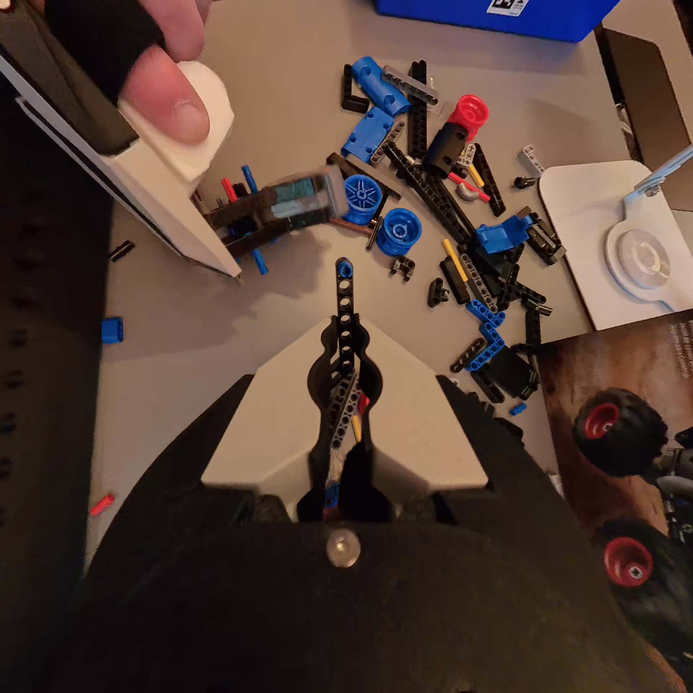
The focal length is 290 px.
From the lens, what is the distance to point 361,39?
272mm

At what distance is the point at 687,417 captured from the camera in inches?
6.15

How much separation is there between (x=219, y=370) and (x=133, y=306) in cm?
6.7

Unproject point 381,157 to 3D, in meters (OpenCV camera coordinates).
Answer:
(0.029, -0.157, 0.242)

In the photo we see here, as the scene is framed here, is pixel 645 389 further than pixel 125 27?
Yes

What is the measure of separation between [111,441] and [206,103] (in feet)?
0.591

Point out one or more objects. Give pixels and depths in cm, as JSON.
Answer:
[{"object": "blue pin", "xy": [343, 269], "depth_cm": 12.7}, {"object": "long black holed beam", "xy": [344, 296], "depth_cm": 13.3}, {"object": "red wheel", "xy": [469, 112], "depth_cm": 26.7}, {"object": "assembly", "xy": [277, 213], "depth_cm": 15.3}, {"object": "blue bin", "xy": [487, 14], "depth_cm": 30.0}, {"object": "set box", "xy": [619, 450], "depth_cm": 18.7}]

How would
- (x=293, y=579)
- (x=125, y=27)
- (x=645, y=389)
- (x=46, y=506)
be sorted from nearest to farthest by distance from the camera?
(x=293, y=579) < (x=125, y=27) < (x=46, y=506) < (x=645, y=389)

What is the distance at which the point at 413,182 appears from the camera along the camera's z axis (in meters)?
0.240

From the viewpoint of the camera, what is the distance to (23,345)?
0.150 meters

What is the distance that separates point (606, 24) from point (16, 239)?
65.8 cm

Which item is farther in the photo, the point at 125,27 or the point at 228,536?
the point at 125,27

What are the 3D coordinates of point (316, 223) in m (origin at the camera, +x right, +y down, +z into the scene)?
(-0.017, -0.069, 0.163)

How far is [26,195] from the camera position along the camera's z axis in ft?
0.539

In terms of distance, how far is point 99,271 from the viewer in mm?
177

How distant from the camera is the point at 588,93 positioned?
33.6 centimetres

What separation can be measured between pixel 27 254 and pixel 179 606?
0.685ft

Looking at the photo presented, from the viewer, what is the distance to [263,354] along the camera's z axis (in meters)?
0.197
